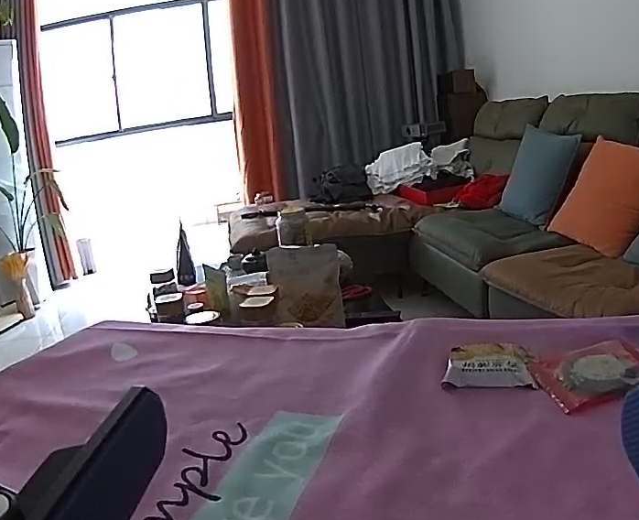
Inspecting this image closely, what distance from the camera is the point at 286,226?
1.96 meters

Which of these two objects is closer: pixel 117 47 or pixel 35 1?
pixel 35 1

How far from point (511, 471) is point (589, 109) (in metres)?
2.23

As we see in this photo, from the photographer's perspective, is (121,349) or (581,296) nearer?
(121,349)

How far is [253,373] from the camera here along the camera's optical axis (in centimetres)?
41.1

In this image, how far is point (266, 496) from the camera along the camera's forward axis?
0.27 metres

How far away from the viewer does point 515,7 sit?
2.93 metres

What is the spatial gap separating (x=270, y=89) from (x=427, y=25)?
1212mm

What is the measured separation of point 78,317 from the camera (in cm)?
303.2

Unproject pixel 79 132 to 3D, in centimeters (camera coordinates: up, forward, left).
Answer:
(89.6, 375.4, 176.7)

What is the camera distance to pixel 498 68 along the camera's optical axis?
328.1 centimetres

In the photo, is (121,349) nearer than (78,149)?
Yes

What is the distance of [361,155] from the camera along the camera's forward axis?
382.9 centimetres

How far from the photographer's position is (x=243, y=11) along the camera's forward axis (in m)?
3.49

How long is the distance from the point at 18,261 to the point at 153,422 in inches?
135.56

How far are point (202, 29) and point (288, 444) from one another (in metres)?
3.90

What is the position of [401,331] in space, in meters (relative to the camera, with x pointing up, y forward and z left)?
(-0.057, 0.435, -0.064)

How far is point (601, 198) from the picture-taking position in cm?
171.4

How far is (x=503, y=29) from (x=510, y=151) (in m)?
1.05

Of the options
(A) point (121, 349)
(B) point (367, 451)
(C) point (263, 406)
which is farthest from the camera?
(A) point (121, 349)

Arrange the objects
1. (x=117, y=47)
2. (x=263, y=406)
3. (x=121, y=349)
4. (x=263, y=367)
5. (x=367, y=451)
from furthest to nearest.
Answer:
(x=117, y=47) → (x=121, y=349) → (x=263, y=367) → (x=263, y=406) → (x=367, y=451)

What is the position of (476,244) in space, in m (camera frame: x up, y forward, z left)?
(0.051, 1.919, -0.549)

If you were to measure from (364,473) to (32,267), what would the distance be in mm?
3457
